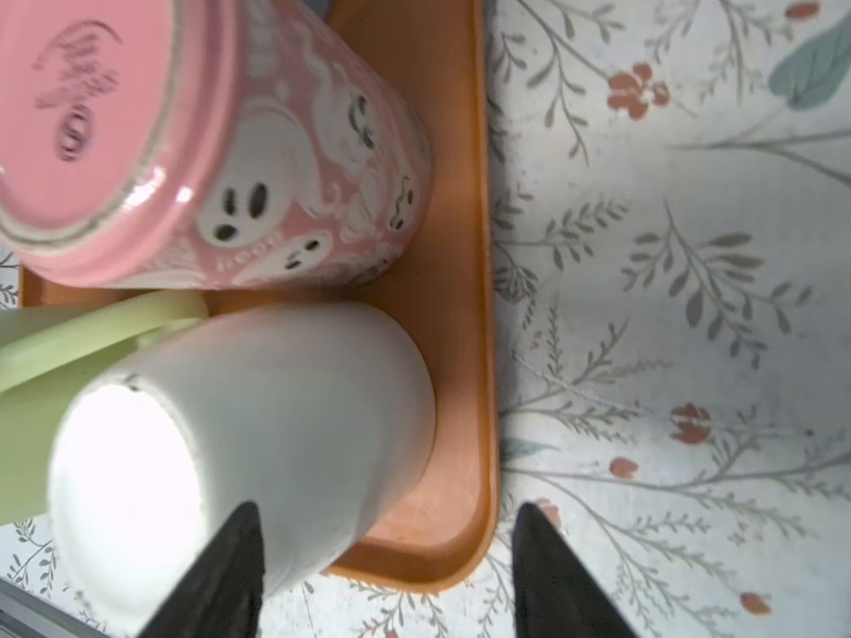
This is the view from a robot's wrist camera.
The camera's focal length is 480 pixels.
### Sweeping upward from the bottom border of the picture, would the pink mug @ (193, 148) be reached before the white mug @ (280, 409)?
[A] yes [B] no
[B]

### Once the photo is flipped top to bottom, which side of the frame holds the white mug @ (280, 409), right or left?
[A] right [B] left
[B]

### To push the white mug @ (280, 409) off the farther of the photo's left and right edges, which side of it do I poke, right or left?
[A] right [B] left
[B]

